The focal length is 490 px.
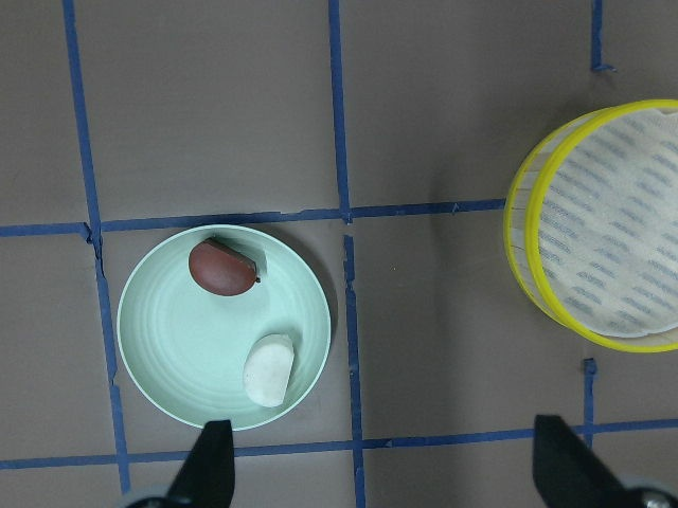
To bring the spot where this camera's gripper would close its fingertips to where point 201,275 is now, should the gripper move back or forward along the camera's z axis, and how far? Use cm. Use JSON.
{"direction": "forward", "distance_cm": 28.1}

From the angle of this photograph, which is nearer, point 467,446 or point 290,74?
point 290,74

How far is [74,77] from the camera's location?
1.499 feet

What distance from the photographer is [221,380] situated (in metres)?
0.494

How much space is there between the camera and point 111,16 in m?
0.451

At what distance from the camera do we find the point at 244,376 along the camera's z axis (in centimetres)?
46.0

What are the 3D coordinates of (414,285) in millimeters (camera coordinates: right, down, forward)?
(73, 29, 491)

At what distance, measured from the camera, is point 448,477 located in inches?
20.43

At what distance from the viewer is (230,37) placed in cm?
45.6

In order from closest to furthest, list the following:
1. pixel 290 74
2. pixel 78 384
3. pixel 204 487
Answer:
pixel 204 487
pixel 290 74
pixel 78 384

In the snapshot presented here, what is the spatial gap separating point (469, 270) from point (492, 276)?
0.024 metres

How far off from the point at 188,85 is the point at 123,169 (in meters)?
0.101

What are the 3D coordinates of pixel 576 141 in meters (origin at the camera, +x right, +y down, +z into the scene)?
(0.195, -0.096, 0.408)

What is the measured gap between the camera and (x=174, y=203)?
47.5 cm

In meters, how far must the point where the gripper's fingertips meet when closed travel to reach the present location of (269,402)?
0.319

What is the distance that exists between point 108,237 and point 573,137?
43.3cm

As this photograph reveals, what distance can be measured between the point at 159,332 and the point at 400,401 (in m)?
0.253

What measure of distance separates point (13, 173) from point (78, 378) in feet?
0.690

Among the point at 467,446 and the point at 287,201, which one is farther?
the point at 467,446

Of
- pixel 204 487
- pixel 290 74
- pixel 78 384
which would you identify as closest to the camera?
pixel 204 487

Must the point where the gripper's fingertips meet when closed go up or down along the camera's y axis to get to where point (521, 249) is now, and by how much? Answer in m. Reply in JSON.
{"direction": "up", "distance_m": 0.064}

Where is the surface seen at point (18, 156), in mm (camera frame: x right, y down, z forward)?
(-307, -95, 465)

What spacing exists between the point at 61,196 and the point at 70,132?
2.40 inches

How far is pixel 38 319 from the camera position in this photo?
0.486 metres

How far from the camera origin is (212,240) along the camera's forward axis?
1.518 feet

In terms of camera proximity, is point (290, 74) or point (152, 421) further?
point (152, 421)

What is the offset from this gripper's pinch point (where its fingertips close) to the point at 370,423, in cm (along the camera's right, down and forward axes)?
(1.7, 11.7, 34.9)
